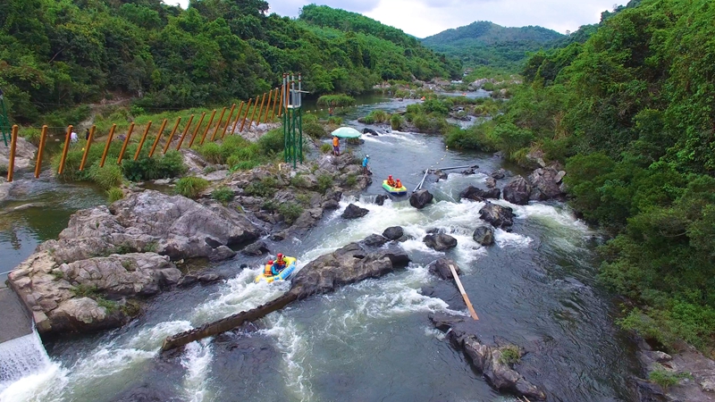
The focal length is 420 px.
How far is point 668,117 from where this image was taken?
21.8 metres

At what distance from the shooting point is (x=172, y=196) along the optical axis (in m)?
22.1

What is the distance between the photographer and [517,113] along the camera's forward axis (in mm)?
43312

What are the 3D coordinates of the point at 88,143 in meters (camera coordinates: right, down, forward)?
(-14.61, -3.14, 22.89)

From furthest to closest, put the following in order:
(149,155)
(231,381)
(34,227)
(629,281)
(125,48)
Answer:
(125,48) → (149,155) → (34,227) → (629,281) → (231,381)

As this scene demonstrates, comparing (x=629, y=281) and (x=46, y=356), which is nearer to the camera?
(x=46, y=356)

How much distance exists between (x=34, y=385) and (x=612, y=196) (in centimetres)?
2553

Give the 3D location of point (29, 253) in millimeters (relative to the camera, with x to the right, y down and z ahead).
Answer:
(-14608, 2325, 18719)

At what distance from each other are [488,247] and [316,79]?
62.5m

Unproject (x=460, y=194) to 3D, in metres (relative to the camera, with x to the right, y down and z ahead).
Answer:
(7.23, -0.47, 29.47)

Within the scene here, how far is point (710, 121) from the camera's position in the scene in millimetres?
18781

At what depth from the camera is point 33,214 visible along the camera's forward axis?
2266 cm

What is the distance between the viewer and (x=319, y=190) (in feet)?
92.3

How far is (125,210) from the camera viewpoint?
20.8 metres

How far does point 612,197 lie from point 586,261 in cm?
403

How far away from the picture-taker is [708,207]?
588 inches

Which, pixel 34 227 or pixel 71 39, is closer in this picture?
pixel 34 227

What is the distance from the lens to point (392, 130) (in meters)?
49.7

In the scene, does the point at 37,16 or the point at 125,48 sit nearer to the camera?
the point at 37,16

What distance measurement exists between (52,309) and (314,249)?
1087cm

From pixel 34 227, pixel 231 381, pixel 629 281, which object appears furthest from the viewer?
pixel 34 227

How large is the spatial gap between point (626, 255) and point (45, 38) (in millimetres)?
50477

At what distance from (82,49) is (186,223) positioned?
114ft
